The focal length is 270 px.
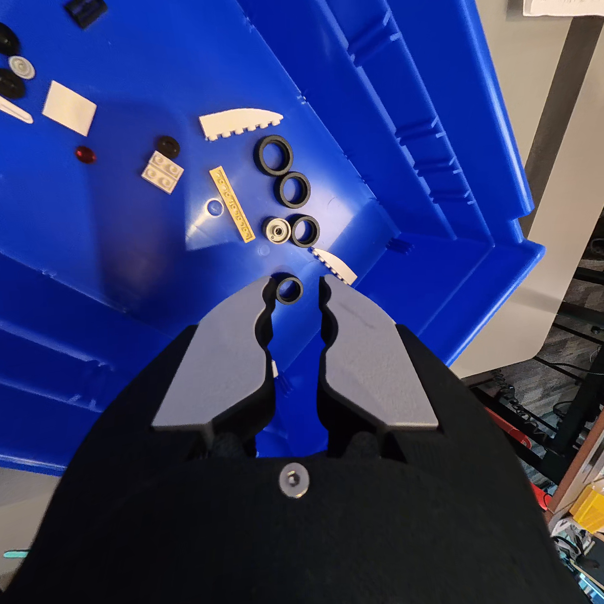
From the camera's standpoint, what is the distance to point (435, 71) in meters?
0.108

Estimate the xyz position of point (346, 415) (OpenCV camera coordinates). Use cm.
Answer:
(1.1, 2.9, 6.9)

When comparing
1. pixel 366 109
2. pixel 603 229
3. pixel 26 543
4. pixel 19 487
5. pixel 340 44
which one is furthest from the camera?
pixel 603 229

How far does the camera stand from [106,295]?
0.538 ft

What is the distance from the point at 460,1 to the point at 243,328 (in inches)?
5.20

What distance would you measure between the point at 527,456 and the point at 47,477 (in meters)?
2.374

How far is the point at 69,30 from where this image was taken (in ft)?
0.388

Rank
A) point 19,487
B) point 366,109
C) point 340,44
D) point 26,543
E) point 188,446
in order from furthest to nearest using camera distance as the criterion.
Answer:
point 26,543
point 19,487
point 366,109
point 340,44
point 188,446

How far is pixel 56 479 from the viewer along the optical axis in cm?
19.9

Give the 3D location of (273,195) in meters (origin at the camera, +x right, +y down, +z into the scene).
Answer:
(-0.019, -0.074, 0.181)

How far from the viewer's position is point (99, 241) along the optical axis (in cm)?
15.2

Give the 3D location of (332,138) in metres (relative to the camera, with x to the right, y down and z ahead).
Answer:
(0.021, -0.115, 0.182)

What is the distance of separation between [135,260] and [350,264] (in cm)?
15.8

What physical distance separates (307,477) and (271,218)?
0.158 m

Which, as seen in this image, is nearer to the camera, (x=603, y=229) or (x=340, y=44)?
(x=340, y=44)

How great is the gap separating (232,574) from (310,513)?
1.4 cm

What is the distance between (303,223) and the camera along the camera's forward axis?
0.643ft

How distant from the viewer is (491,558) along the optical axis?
0.042 m

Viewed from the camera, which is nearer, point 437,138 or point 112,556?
point 112,556

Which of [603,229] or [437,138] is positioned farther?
[603,229]

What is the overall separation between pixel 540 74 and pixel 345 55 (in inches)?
9.20

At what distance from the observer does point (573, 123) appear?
0.888 feet

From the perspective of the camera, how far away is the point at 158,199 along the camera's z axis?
0.512 feet
